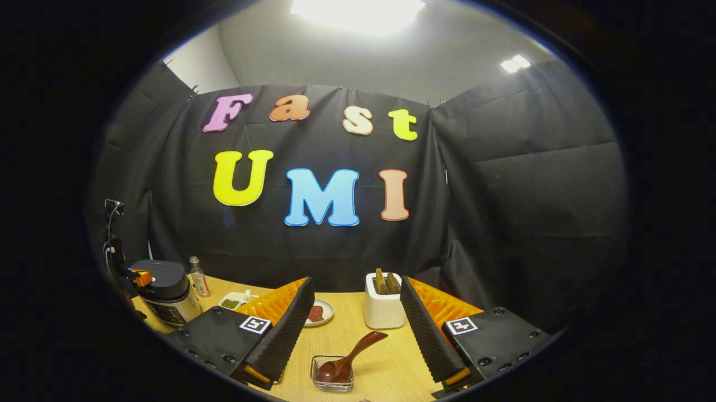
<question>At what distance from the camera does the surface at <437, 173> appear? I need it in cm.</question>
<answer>101.9 cm</answer>
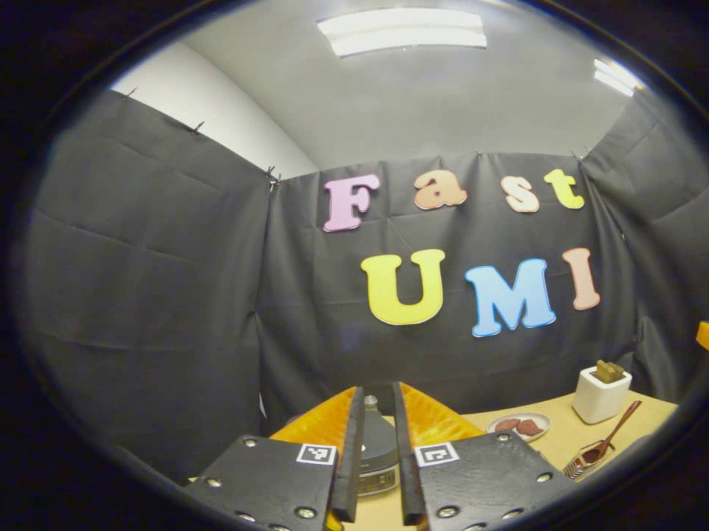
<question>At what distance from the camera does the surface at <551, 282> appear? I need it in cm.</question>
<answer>75.7 cm</answer>
